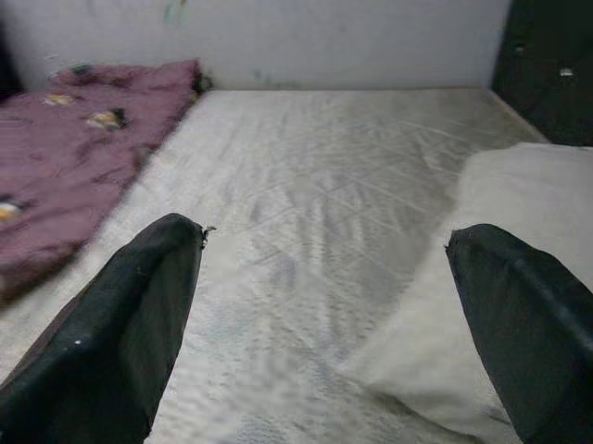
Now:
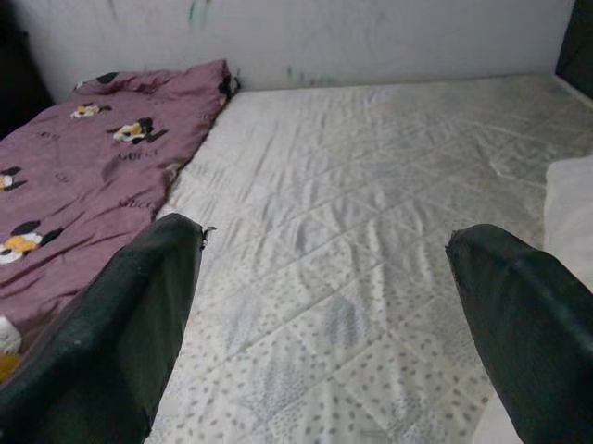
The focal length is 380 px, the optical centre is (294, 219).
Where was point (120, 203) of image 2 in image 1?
[92, 180]
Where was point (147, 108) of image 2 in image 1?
[120, 100]
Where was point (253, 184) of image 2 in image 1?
[216, 168]
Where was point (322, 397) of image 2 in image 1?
[261, 326]
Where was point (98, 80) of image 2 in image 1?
[73, 72]
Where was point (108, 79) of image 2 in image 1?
[83, 71]
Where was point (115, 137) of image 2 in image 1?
[88, 123]
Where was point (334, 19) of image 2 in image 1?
[299, 29]
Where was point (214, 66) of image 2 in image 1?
[186, 64]
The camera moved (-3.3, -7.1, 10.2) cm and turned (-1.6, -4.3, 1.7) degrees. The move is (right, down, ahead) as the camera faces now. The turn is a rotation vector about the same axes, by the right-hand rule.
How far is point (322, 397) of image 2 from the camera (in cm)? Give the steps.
Same point in image 1: (261, 326)
Lens distortion: small
Corrected for the turn = (261, 326) rotated by (1.6, 4.3, -1.7) degrees = (293, 315)
Parallax in y = 315 - 397 = -82 px
Pixels from centre = 315 - 219 = 96 px
Depth = (focal length * move down - pixels from centre * move ahead) / parallax = (380 * (-7.1) - 96 * 10.2) / (-82) = (-2698 - 979.2) / (-82) = -3677.2 / (-82) = 44.8 cm
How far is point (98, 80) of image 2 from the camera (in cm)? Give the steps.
Same point in image 1: (73, 72)
Lens distortion: small
Corrected for the turn = (73, 72) rotated by (1.6, 4.3, -1.7) degrees = (103, 72)
Parallax in y = 72 - 80 = -8 px, too small to triangulate
Estimated depth ≈ 140.5 cm
